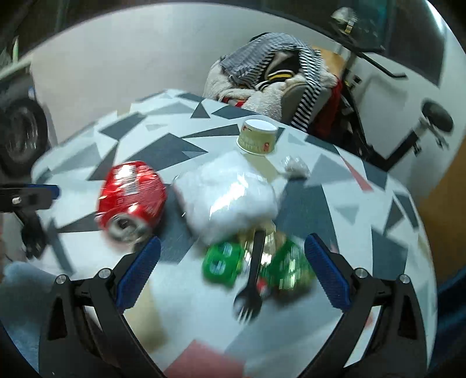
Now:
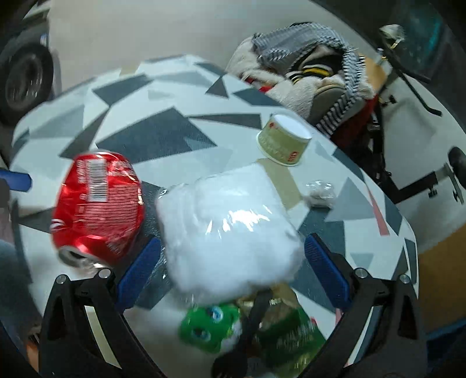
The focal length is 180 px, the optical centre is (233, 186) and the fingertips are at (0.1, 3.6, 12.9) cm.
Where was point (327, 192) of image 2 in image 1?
[297, 164]
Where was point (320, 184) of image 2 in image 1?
[289, 159]
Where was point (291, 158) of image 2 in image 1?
[265, 148]
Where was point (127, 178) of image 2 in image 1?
[150, 176]
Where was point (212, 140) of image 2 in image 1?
[203, 149]
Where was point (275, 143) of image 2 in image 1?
[250, 140]
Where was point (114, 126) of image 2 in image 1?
[126, 153]
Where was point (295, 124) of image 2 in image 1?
[264, 123]
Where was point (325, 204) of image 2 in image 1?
[299, 174]
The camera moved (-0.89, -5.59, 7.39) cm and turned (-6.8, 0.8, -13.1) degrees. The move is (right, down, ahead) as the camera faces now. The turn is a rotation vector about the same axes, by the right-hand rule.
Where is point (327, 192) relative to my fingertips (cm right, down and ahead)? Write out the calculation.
In image 1: (297, 164)
Lens distortion: noticeable, but triangulation still works here
Without the rotation = (297, 164) rotated by (6.8, -0.8, 13.1) degrees = (301, 157)
Shift in y = 157 − 192 = -35 px
Pixels from centre = 157 − 186 = -29 px
Depth = (focal length × move down − pixels from centre × move ahead) / shift = (180 × (-5.59) − (-29) × 7.39) / (-35) = (-1006.2 − (-214.31)) / (-35) = -791.89 / (-35) = 22.6 cm
Right of the camera ≈ 13.1 cm
Down from the camera ≈ 0.9 cm
From the fingertips = (right, down, depth) − fingertips = (13.1, 0.9, 22.6) − (0.1, 3.6, 12.9) = (13.0, -2.7, 9.7) cm
Between the fingers? no
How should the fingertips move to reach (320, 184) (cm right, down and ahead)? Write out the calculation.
In image 1: (289, 159)
Lens distortion: small
Without the rotation = (289, 159) rotated by (6.8, -0.8, 13.1) degrees = (295, 151)
Shift in y = 151 − 184 = -33 px
Pixels from centre = 151 − 186 = -35 px
Depth = (focal length × move down − pixels from centre × move ahead) / shift = (180 × (-5.59) − (-35) × 7.39) / (-33) = (-1006.2 − (-258.65)) / (-33) = -747.55 / (-33) = 22.7 cm
Right of the camera ≈ 12.0 cm
Down from the camera ≈ -0.2 cm
From the fingertips = (right, down, depth) − fingertips = (12.0, -0.2, 22.7) − (0.1, 3.6, 12.9) = (11.9, -3.8, 9.8) cm
Between the fingers? no
